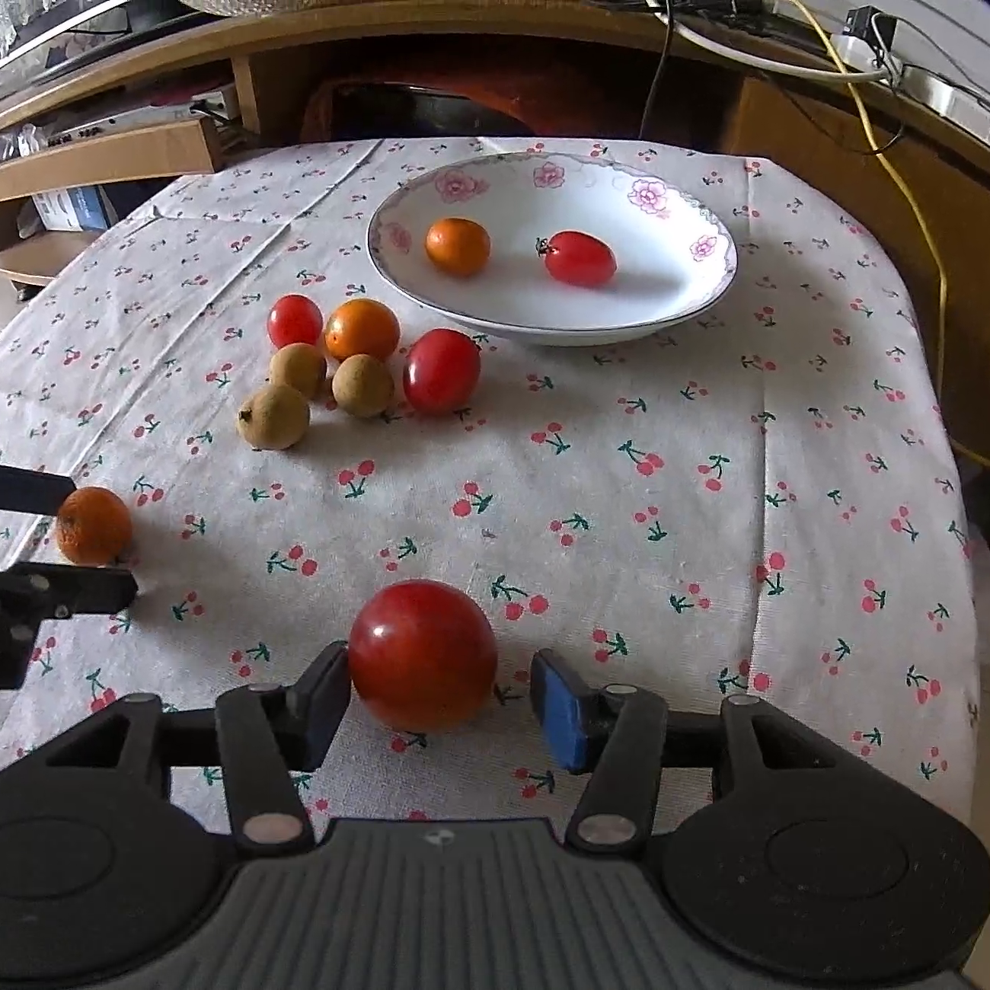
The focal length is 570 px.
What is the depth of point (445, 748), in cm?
16.2
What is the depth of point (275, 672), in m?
0.179
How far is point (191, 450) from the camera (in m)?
0.232
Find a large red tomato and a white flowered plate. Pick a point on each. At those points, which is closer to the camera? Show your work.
Large red tomato: pixel (422, 653), depth ≈ 12.2 cm
White flowered plate: pixel (550, 330), depth ≈ 20.0 cm
Depths: 12.2 < 20.0
Closer: large red tomato
